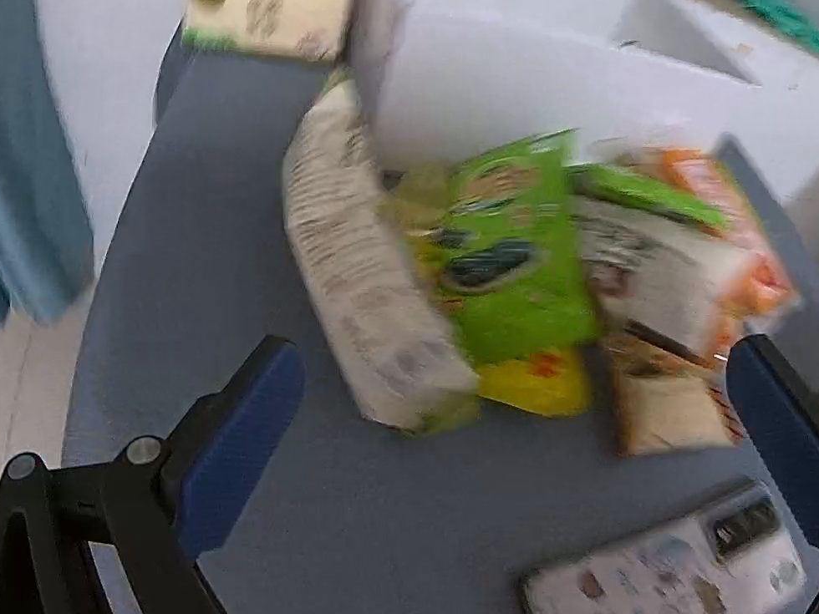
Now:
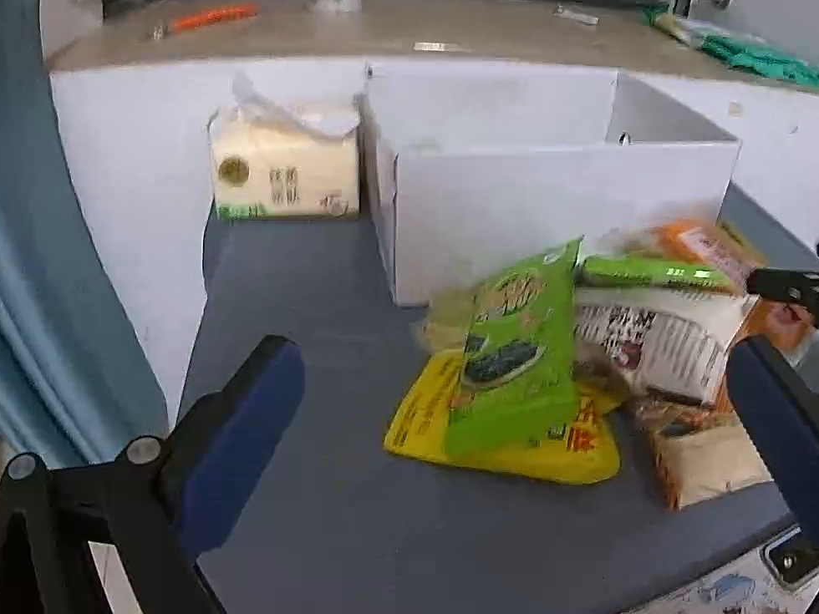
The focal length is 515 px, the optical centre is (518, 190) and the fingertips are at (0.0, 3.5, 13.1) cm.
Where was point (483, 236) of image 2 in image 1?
[474, 111]
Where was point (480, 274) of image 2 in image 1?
[463, 151]
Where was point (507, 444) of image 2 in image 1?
[482, 359]
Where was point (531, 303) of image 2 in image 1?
[518, 200]
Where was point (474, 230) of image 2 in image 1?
[466, 103]
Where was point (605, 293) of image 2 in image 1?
[597, 207]
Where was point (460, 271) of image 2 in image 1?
[441, 144]
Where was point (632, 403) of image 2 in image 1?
[604, 333]
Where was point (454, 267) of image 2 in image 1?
[436, 138]
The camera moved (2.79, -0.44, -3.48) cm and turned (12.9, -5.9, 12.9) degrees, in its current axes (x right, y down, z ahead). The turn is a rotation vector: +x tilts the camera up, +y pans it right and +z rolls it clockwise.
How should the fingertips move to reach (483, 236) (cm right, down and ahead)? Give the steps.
Match in image 1: (474, 111)
Lens distortion: small
With the camera's turn undone = (474, 111) rotated by (-12.9, 5.9, -12.9) degrees = (524, 233)
Disparity in x = 524 - 483 = 41 px
Pixels from centre = 524 - 518 = 6 px
Depth = (focal length · move right - pixels from centre · move ahead) / disparity = (515 · 2.79 - 6 · (-3.48)) / 41 = (1436.85 - (-20.88)) / 41 = 1457.73 / 41 = 35.6 cm
Right of the camera = (x - centre x) · depth / focal length = (483 - 518) · 35.6 / 515 = -2.4 cm
Down from the camera = (y - centre y) · depth / focal length = (236 - 190) · 35.6 / 515 = 3.2 cm
From the fingertips = (right, down, depth) - fingertips = (-2.4, 3.2, 35.6) - (0.0, 3.5, 13.1) = (-2.4, -0.3, 22.5) cm
Between the fingers? no
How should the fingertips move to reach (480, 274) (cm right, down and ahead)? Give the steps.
Match in image 1: (463, 151)
Lens distortion: small
With the camera's turn undone = (463, 151) rotated by (-12.9, 5.9, -12.9) degrees = (521, 274)
Disparity in x = 521 - 480 = 41 px
Pixels from centre = 521 - 518 = 3 px
Depth = (focal length · move right - pixels from centre · move ahead) / disparity = (515 · 2.79 - 3 · (-3.48)) / 41 = (1436.85 - (-10.44)) / 41 = 1447.29 / 41 = 35.3 cm
Right of the camera = (x - centre x) · depth / focal length = (480 - 518) · 35.3 / 515 = -2.6 cm
Down from the camera = (y - centre y) · depth / focal length = (274 - 190) · 35.3 / 515 = 5.8 cm
From the fingertips = (right, down, depth) - fingertips = (-2.6, 5.8, 35.3) - (0.0, 3.5, 13.1) = (-2.6, 2.3, 22.2) cm
Between the fingers? no
